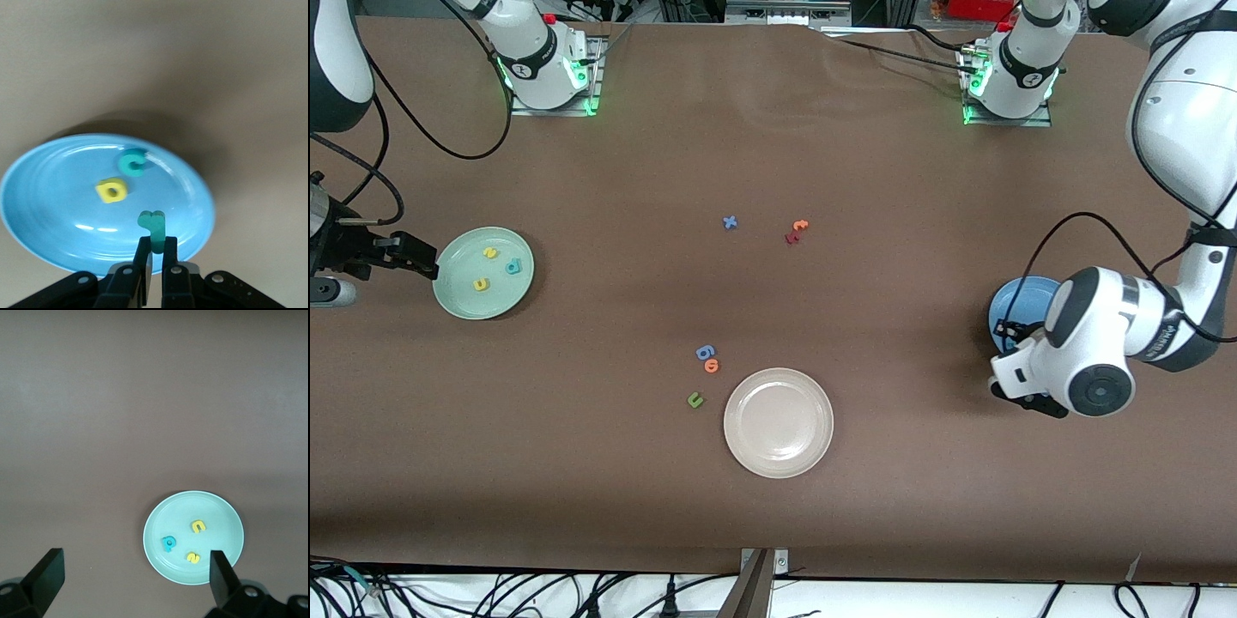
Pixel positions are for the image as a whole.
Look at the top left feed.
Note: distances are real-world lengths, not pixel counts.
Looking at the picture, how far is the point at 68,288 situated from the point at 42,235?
0.187 metres

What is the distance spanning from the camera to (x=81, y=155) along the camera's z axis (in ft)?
0.717

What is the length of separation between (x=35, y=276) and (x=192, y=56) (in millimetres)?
346

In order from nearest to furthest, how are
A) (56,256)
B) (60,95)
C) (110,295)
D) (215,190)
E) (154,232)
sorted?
1. (110,295)
2. (154,232)
3. (60,95)
4. (215,190)
5. (56,256)

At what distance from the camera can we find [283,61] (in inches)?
6.87

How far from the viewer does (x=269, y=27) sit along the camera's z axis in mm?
163

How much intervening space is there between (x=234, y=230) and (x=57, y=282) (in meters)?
0.221

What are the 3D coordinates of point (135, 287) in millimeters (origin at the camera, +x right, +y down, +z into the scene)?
(-8, 57, 107)

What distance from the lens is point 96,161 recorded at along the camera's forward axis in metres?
0.223

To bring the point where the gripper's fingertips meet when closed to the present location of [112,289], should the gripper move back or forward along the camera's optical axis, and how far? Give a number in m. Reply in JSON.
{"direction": "back", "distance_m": 0.063}

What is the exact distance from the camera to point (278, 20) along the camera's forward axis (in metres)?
0.160

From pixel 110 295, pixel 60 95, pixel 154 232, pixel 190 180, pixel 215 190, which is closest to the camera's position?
pixel 110 295

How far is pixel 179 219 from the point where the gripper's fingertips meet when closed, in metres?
0.096

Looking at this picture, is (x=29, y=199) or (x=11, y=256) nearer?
(x=29, y=199)

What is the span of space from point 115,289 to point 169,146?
0.137m

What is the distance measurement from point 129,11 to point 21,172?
15.8cm

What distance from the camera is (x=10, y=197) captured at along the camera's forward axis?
23.6cm

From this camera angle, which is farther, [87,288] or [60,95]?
[60,95]

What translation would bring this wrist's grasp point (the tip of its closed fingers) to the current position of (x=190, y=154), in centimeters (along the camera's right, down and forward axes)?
(3.1, -6.3, 6.0)

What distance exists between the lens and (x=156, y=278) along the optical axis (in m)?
0.340

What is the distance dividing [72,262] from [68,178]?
116mm

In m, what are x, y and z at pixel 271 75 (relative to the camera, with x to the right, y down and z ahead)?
(0.089, -0.059, 0.181)

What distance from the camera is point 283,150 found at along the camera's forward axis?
21.8cm

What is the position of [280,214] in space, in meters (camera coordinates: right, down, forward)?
(0.141, 0.067, 0.265)

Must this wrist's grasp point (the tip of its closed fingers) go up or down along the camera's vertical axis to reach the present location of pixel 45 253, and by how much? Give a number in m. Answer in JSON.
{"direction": "down", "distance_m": 0.044}

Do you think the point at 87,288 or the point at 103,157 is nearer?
the point at 87,288

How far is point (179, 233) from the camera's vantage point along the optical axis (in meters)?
0.265
